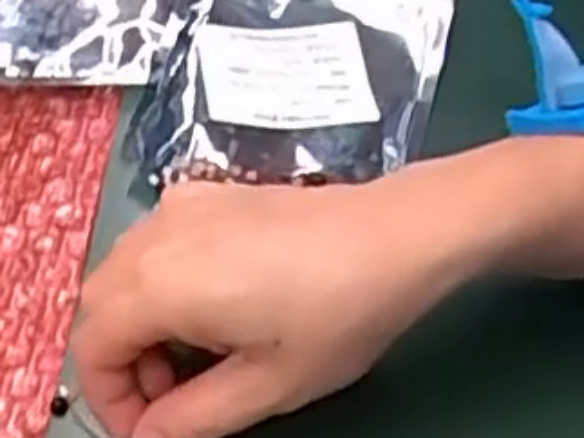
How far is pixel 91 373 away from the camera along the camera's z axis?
10.20 inches

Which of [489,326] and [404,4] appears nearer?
[489,326]

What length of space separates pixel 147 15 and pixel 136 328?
165 millimetres

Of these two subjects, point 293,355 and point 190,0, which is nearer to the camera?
point 293,355

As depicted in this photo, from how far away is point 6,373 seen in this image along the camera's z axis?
29.2cm

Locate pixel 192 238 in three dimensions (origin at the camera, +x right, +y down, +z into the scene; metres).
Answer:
(-0.024, 0.005, 0.248)

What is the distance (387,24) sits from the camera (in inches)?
14.67

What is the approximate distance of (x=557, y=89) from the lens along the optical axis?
274mm

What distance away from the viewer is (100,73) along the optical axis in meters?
0.362

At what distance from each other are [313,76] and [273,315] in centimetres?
14.4

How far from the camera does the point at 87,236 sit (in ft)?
1.048

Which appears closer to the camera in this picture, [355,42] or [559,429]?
[559,429]

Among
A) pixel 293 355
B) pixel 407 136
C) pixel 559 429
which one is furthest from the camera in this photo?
pixel 407 136

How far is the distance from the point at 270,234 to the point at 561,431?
0.349ft

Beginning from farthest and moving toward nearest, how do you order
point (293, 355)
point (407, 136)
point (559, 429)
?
point (407, 136)
point (559, 429)
point (293, 355)

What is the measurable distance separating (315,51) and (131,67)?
0.067 m

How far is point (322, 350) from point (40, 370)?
97mm

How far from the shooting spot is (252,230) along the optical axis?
0.247 m

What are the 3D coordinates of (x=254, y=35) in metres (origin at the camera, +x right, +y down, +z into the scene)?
(-0.014, -0.067, 0.370)

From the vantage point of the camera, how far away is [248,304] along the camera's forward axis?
0.237 meters

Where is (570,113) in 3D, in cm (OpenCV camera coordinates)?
(7.3, -2.8, 27.1)

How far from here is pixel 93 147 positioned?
0.345 meters

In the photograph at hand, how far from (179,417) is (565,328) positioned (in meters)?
0.118
